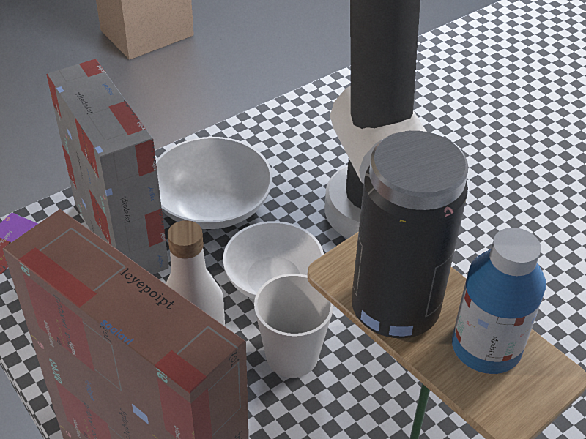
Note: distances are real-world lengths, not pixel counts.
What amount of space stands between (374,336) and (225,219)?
432mm

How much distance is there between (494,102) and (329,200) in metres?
0.34

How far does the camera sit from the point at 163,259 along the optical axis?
1.04 meters

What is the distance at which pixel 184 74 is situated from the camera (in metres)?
2.32

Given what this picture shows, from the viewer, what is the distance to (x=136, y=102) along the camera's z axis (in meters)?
2.24

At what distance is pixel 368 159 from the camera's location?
98.4 cm

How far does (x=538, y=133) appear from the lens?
4.058 ft

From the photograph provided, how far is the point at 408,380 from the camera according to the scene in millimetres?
954

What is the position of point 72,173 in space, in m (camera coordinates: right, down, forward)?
(-0.260, -0.054, 1.059)

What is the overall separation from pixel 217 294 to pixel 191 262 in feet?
0.20

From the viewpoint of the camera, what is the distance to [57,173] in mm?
2054

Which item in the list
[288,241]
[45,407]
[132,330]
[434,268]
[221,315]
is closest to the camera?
[434,268]

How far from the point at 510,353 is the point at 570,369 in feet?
0.17

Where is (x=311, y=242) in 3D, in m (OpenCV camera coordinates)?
(0.022, 0.027, 1.047)

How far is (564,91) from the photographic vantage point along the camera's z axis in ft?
4.27

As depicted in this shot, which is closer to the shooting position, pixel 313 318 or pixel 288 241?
pixel 313 318

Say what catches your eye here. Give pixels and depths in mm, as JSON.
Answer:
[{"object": "bottle", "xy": [499, 303], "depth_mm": 576}, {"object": "cup", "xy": [291, 315], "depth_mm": 969}]

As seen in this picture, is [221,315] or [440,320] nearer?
[440,320]
